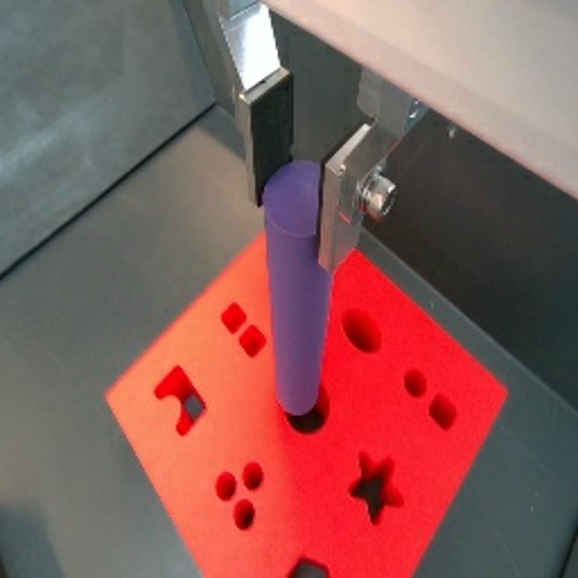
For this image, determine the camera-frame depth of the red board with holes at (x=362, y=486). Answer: 280 mm
